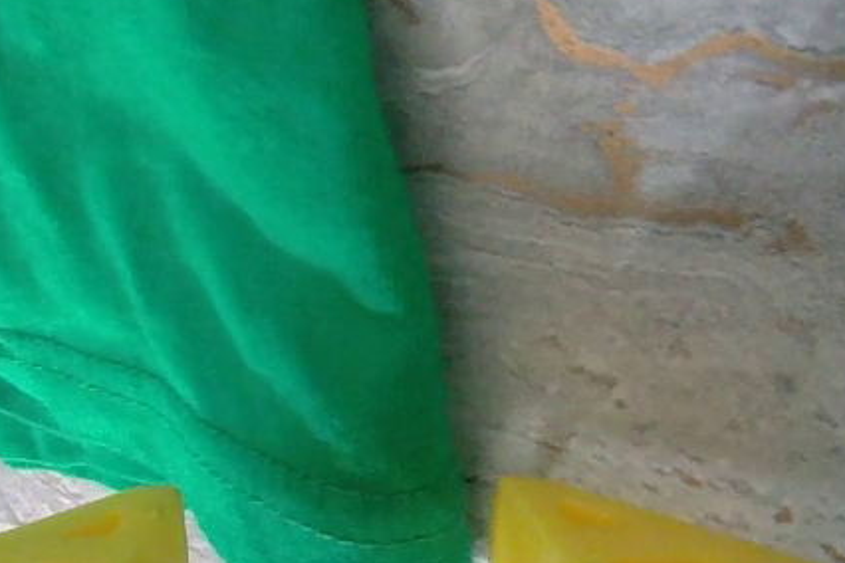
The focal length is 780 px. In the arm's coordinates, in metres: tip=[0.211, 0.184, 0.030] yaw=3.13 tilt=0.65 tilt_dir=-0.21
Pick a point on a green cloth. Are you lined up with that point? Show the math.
Green cloth: pixel (52, 199)
Spot straight below the gripper: (346, 510)
Gap right in the picture ≈ -0.061 m
Gap up in the picture ≈ 0.029 m
Picture right, in the arm's axes = (cos(yaw), sin(yaw)) = (cos(3.13), sin(3.13)) = (-1.000, 0.012)
Picture up, in the arm's axes = (-sin(yaw), cos(yaw)) = (-0.012, -1.000)
Move = gap right * picture right + gap up * picture up = -0.061 * (-1.000, 0.012) + 0.029 * (-0.012, -1.000) = (0.061, -0.030) m
New position = tip + move = (0.211, 0.184) + (0.061, -0.030) = (0.272, 0.154) m
Length of the move = sqrt(0.061^2 + (-0.030)^2) = 0.068 m
Lined up (within 0.02 m)? 0.068 >= 0.02, so no
